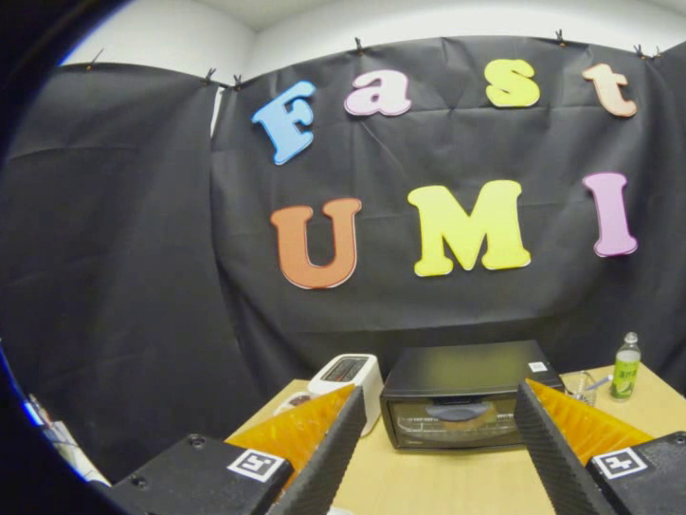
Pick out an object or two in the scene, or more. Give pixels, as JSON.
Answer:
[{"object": "counter", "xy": [442, 511]}]

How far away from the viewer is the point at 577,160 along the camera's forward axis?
68.2 cm

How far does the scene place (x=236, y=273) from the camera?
1035 millimetres

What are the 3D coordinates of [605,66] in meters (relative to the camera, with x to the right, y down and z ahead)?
(0.888, -0.899, 0.595)

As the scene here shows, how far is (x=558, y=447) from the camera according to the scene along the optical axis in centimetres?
6.2

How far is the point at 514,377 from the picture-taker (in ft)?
1.44

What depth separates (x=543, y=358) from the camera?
1.571ft

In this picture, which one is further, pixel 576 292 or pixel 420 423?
pixel 576 292

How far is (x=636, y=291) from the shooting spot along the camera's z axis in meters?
0.60

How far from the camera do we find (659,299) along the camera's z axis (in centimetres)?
55.2

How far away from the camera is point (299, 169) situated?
98.7 cm

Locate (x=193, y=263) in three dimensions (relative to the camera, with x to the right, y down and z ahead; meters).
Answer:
(-0.539, 0.016, 0.978)

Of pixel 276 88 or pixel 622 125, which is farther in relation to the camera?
pixel 276 88

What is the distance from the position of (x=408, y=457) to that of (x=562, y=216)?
32.76 inches

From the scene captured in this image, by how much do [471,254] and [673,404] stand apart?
0.73 m

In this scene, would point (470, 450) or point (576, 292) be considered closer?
point (470, 450)

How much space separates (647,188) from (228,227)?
1.45 meters

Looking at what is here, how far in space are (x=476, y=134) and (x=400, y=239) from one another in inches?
17.65
